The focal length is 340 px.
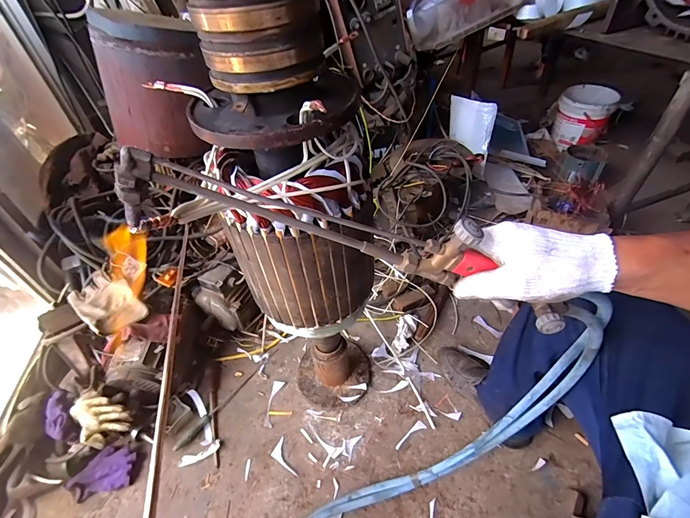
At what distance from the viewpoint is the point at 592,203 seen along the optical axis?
986 millimetres

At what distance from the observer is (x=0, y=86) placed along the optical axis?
1.324 m

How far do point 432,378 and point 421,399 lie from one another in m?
0.066

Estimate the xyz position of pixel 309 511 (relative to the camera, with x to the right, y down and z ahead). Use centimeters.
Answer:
(-7.8, 54.8, 74.1)

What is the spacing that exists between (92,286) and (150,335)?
0.222m

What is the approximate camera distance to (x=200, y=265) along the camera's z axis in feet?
3.341

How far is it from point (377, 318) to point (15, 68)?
1.602m

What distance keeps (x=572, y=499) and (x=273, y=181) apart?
2.780ft

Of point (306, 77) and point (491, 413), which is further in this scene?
point (491, 413)

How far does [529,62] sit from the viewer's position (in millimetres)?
2264

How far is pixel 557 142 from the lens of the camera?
1.595 m

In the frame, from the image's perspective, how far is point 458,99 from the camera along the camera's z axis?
1.252m

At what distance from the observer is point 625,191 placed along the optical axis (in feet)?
3.167

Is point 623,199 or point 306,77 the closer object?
point 306,77

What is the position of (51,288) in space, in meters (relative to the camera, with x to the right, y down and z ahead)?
(-0.834, 0.085, 0.972)

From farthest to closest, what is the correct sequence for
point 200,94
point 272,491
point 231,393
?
point 231,393
point 272,491
point 200,94

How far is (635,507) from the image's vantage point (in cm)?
34.7

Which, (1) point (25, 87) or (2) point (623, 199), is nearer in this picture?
(2) point (623, 199)

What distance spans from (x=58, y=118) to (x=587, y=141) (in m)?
2.239

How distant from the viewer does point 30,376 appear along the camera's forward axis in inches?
34.71

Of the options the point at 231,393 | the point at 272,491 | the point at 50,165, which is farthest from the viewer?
the point at 50,165

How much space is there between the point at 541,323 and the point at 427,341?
2.162 ft

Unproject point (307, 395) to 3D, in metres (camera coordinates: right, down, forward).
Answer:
(-0.101, 0.365, 0.909)
